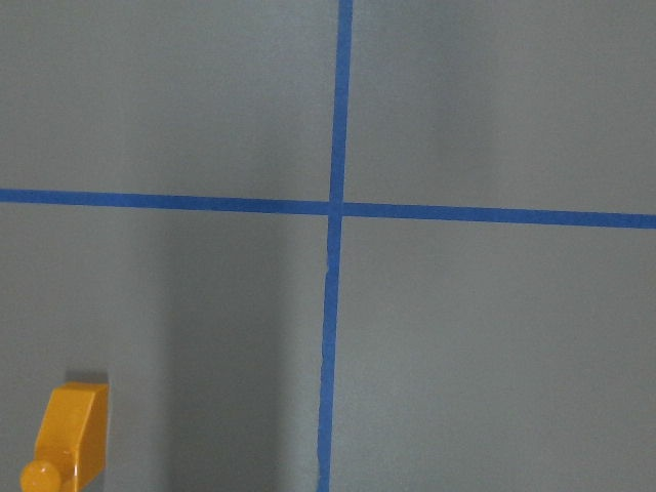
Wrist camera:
Question: I need to know: is the point at <273, 441> over 490mm from the camera? Write 1 for yes and 0 for no.
Answer: 0

Question: What's the camera depth reading for the point at <573, 240> (mm)? No need to be exact. Digits only.
Answer: 336

Question: Compute the depth of the point at <15, 339> in camera coordinates. I need it in mm. No need to be exact. Digits only.
Answer: 351

Question: How far back from the lens is the point at <148, 180> (mm)? No need to be exact. Digits only.
Answer: 346

Question: Estimate the camera's range to the point at <160, 107>. I need it in mm. No need to be exact. Digits only.
Answer: 345

